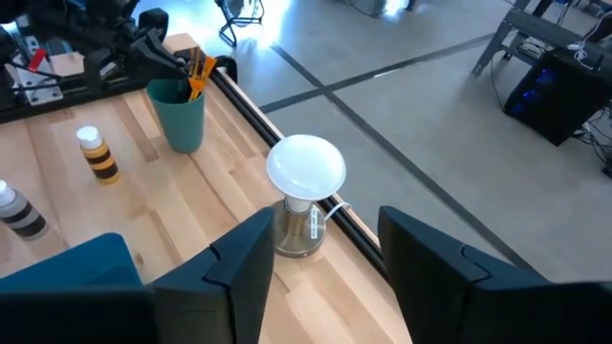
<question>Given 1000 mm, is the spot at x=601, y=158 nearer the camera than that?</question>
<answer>no</answer>
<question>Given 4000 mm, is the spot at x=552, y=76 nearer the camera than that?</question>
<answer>yes</answer>
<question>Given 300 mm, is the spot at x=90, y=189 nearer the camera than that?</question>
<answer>no</answer>
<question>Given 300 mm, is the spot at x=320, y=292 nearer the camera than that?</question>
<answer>no</answer>
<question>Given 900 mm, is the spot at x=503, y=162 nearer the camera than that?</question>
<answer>no</answer>
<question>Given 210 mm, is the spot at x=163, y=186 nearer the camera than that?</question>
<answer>no</answer>
